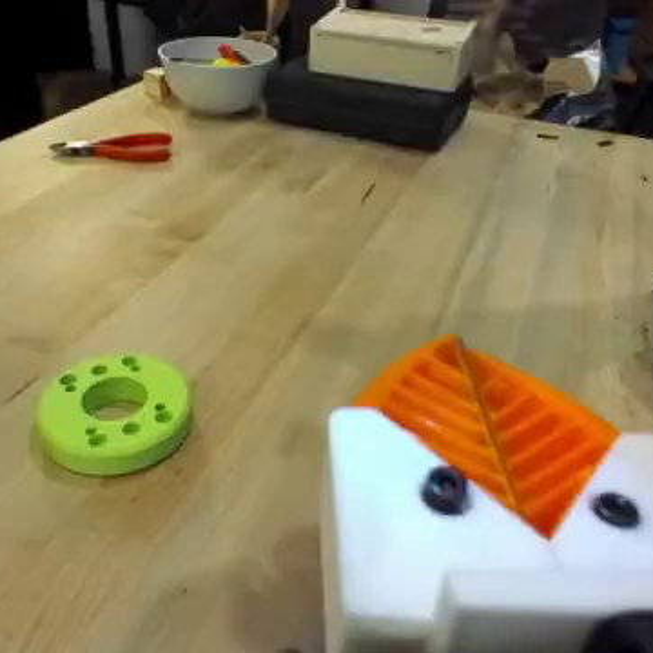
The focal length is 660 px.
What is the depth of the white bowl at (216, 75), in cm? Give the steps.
Physical size ≈ 12.2 cm
Edge pixels: (165, 76), (265, 76)
Apparent size = 265 - 165 = 100 px
Distance from the camera = focal length * physical size / apparent size = 660 * 12.2 / 100 = 80.5 cm
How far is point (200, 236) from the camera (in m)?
0.592
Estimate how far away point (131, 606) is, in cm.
30.2
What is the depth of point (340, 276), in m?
0.547
